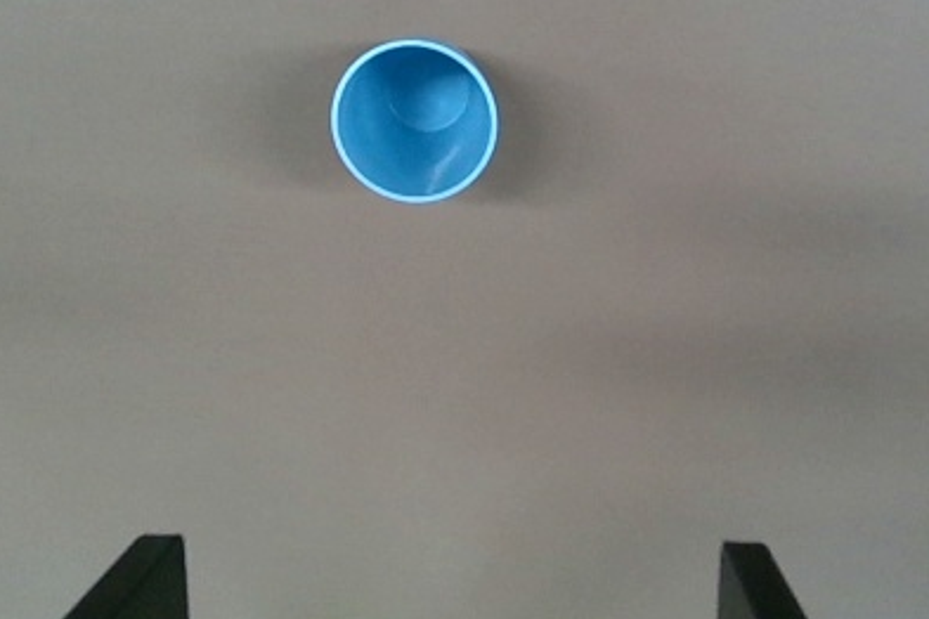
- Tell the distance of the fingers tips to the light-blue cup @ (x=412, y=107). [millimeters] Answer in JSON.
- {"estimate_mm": 397}
